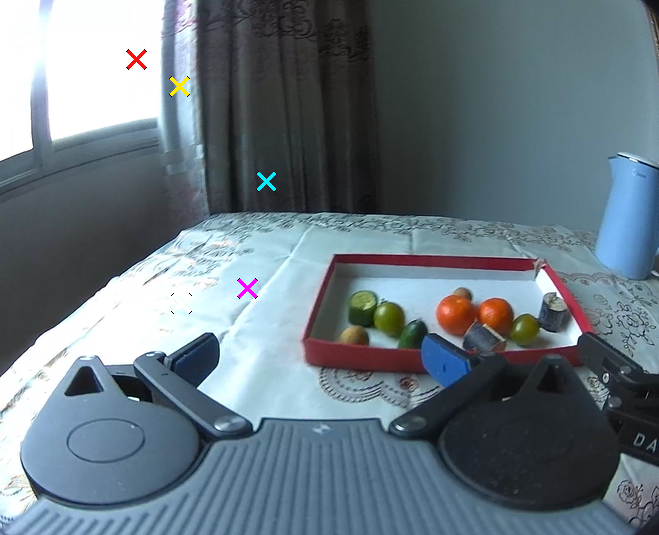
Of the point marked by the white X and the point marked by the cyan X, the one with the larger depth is the point marked by the cyan X.
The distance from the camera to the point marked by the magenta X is 0.421 meters.
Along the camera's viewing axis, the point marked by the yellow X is 0.659 meters out.
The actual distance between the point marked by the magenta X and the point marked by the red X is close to 0.825 meters.
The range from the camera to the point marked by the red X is 0.648 meters.
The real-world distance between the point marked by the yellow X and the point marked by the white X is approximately 0.618 meters.
